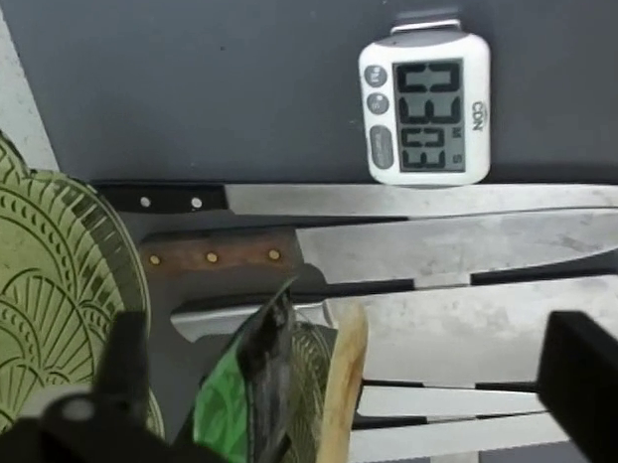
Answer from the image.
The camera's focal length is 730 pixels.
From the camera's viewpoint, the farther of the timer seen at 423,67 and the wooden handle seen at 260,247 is the wooden handle.
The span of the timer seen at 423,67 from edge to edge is 2.4 in.
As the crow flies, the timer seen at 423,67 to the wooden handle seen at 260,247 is 6.2 in.
